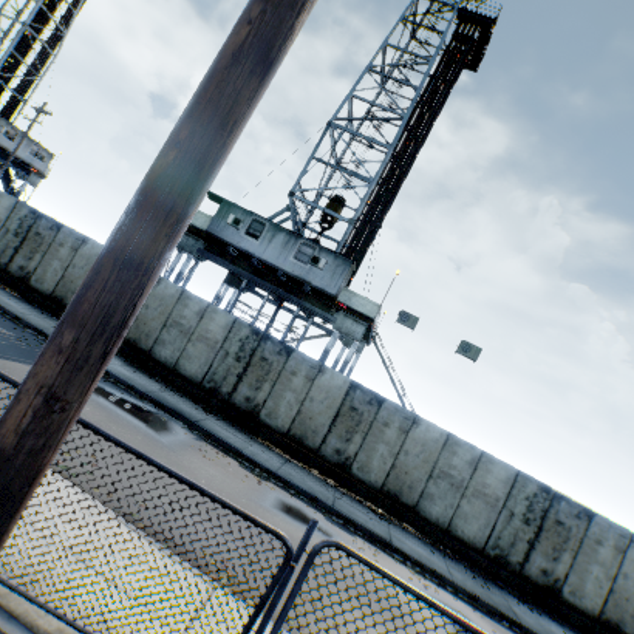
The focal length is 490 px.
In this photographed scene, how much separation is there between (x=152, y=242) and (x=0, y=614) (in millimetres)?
4928

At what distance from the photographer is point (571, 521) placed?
16800 millimetres

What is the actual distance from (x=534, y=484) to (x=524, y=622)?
4279 mm

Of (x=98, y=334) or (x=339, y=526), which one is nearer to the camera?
(x=98, y=334)

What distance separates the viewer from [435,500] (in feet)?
56.5

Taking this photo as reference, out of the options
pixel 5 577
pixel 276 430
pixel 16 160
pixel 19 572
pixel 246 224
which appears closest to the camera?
pixel 5 577

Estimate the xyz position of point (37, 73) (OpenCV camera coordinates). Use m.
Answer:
(-24.23, -21.12, 40.12)

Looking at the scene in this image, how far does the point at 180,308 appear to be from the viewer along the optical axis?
62.0ft

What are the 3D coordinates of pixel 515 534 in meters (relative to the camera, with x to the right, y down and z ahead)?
(6.33, 6.93, 16.90)

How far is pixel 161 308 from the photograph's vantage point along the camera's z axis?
19.0 meters

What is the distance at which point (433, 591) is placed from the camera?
1302 centimetres

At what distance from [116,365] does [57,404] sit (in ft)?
54.6

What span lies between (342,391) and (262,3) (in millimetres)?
16738

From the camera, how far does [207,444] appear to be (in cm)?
1459

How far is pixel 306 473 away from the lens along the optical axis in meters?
16.8

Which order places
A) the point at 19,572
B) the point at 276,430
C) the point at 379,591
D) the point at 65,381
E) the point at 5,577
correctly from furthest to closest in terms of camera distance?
the point at 276,430, the point at 379,591, the point at 19,572, the point at 5,577, the point at 65,381

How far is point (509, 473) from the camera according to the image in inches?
675

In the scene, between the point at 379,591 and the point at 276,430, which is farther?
the point at 276,430

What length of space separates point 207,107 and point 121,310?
0.75 meters

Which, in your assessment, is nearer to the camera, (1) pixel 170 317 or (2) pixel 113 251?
(2) pixel 113 251

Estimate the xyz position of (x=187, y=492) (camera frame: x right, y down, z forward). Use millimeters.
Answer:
(-2708, 3602, 10412)

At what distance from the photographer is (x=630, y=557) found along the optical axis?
1654 cm

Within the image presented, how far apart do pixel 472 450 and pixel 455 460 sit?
649 millimetres
